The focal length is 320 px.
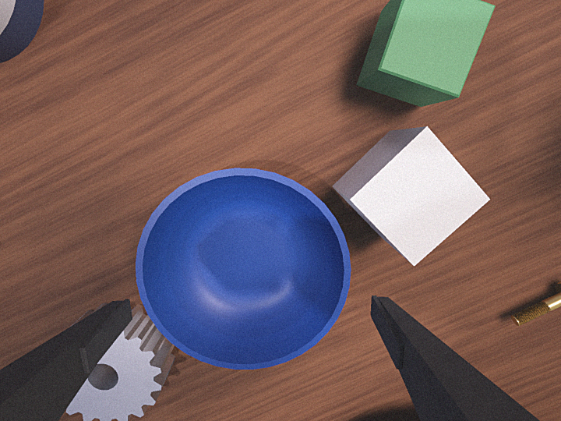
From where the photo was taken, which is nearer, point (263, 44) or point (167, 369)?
point (263, 44)

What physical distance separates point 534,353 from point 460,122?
0.458ft

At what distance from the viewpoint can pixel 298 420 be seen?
0.613ft

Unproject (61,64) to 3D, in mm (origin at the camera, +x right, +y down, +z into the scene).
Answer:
(-100, -67, 145)

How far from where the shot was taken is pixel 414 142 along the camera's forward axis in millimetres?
117

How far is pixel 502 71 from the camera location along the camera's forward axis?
0.149 m

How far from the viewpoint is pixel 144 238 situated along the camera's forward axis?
0.136 metres

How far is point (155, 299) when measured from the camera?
14.5cm

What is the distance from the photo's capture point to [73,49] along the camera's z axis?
0.470 ft

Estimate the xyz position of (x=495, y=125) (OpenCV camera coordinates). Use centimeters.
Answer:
(10.5, -4.1, 15.4)

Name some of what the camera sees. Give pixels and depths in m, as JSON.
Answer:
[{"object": "gear", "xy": [131, 370], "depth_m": 0.153}, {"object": "cube", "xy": [425, 49], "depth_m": 0.116}, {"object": "bowl", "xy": [243, 268], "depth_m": 0.162}, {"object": "block", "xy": [411, 191], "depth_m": 0.121}, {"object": "bolt", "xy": [538, 308], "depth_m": 0.165}]

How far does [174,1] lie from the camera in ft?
0.460

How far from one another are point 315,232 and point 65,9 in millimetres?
149

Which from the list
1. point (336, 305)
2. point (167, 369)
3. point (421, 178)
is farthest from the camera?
point (167, 369)

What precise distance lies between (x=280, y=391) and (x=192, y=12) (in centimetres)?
20.1

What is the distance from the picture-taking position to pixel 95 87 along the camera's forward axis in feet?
0.482

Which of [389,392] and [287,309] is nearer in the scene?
[287,309]

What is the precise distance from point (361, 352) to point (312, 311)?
4.9cm
